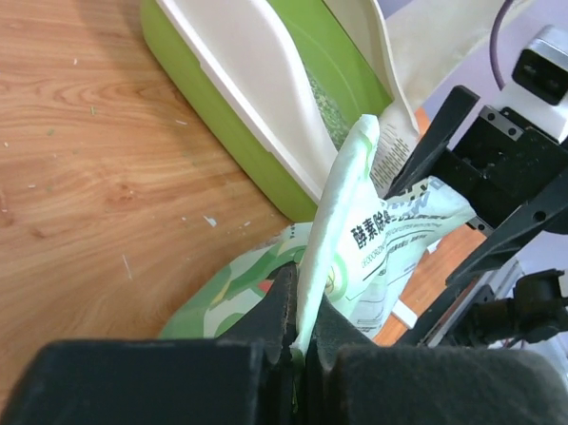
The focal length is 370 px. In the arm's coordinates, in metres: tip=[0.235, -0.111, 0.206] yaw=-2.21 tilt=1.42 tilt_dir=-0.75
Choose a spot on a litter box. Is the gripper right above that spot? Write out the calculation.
Litter box: pixel (248, 61)
Spot straight below the gripper: (149, 352)
Error right in the image ≈ 0.001 m
Error up in the image ≈ 0.231 m
Image right, in the arm's axes = (cos(yaw), sin(yaw)) = (cos(-2.21), sin(-2.21)) = (-0.597, -0.803)
Image up, in the arm's axes = (-sin(yaw), cos(yaw)) = (0.803, -0.597)
Move = error right · image right + error up · image up = 0.001 · (-0.597, -0.803) + 0.231 · (0.803, -0.597) = (0.185, -0.139) m
New position = tip + move = (0.235, -0.111) + (0.185, -0.139) = (0.420, -0.250) m
Length of the move = √(0.185² + (-0.139)²) = 0.231 m
Lined up (within 0.02 m)? 0.231 ≥ 0.02, so no
